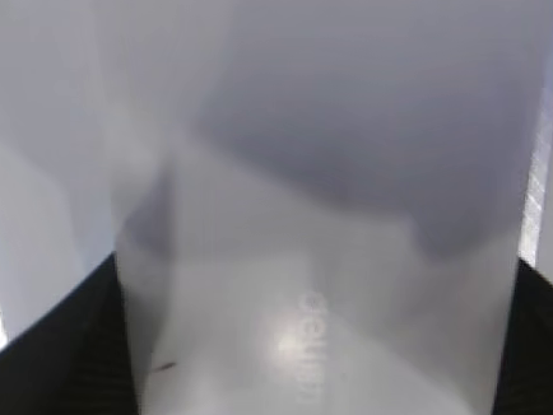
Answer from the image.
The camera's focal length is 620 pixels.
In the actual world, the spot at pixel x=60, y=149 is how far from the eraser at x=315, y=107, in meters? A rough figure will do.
0.07 m
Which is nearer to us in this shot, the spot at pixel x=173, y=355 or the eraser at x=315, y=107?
the eraser at x=315, y=107
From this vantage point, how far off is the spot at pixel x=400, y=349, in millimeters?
110 mm
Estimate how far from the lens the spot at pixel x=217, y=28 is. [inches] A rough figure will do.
3 in
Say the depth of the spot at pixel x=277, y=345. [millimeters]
111 mm
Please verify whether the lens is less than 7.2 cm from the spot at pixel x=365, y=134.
no
